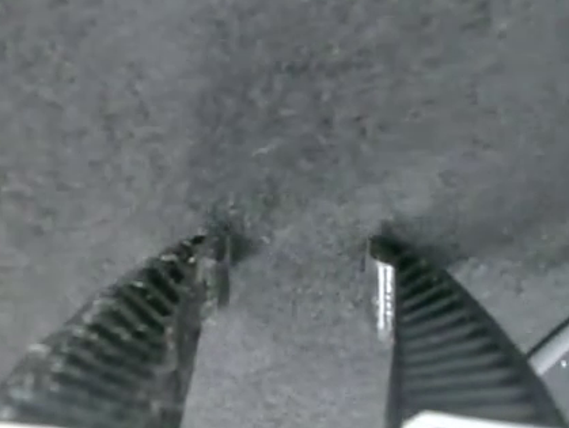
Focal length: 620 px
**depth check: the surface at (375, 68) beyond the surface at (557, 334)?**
No.

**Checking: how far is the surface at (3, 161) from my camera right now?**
Roughly 136 millimetres.

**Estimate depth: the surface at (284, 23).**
Roughly 113 millimetres.

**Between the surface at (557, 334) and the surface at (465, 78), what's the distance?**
Roughly 65 millimetres.

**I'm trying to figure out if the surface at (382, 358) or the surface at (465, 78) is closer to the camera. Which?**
The surface at (465, 78).

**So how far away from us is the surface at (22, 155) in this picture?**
Roughly 135 millimetres.

